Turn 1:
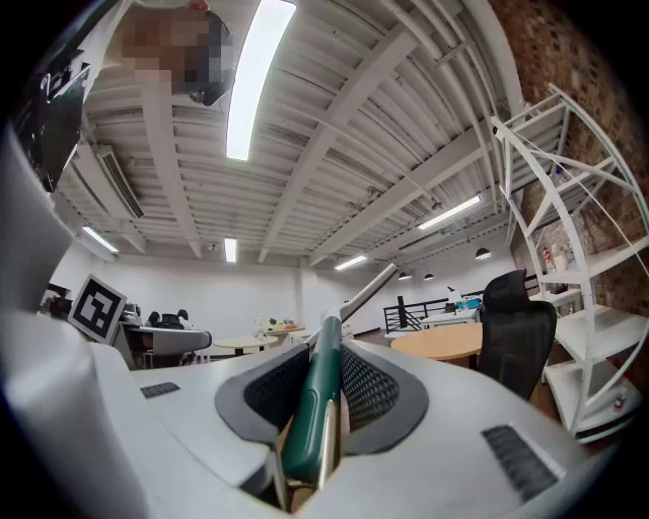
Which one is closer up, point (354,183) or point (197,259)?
point (354,183)
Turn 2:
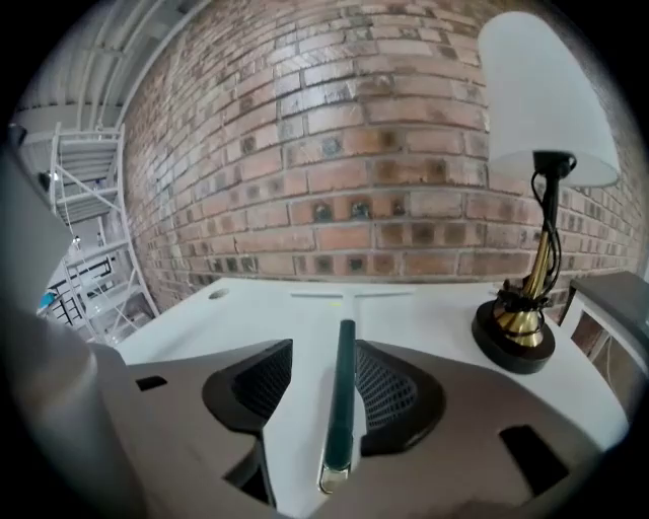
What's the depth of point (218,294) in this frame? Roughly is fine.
approximately 1 foot
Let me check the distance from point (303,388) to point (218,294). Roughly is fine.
approximately 1 foot
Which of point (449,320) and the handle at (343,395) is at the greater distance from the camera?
point (449,320)
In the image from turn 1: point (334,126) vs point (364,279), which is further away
point (364,279)
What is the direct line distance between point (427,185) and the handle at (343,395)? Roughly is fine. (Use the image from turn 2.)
approximately 1 foot
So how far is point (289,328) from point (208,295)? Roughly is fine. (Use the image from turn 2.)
approximately 1 foot
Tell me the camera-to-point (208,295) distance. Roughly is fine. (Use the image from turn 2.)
approximately 1 foot
